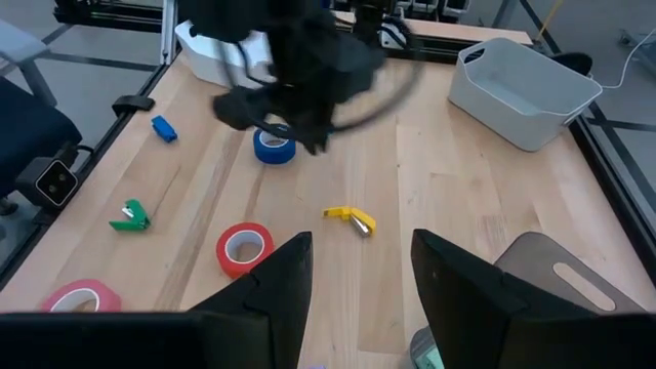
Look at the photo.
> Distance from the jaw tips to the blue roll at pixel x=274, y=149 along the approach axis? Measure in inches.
Along where the gripper points, the separation between its tips and the blue roll at pixel x=274, y=149 is 13.8 inches.
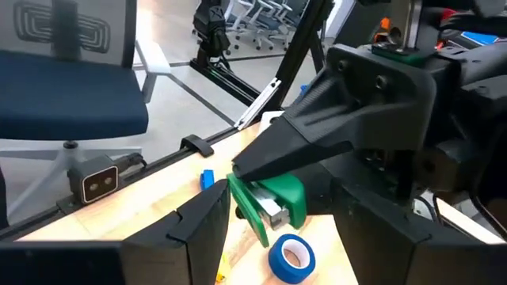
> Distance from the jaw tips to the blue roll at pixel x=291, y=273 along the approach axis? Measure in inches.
Along where the gripper points, the separation between its tips and the blue roll at pixel x=291, y=273 is 6.0 inches.
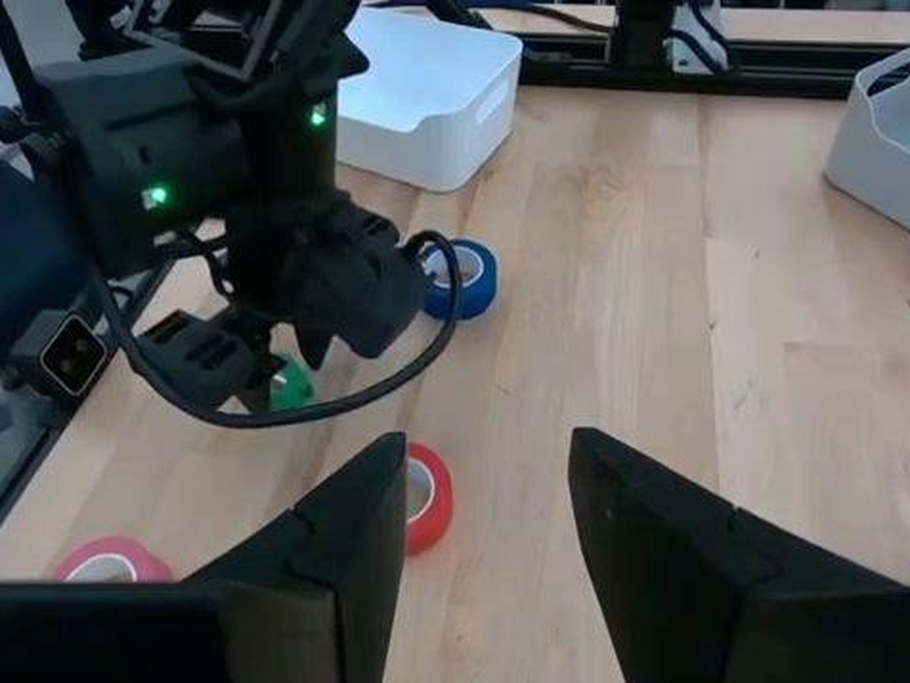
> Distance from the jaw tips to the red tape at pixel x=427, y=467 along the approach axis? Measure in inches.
Along where the gripper points, the separation between its tips and the red tape at pixel x=427, y=467 is 8.3 inches.
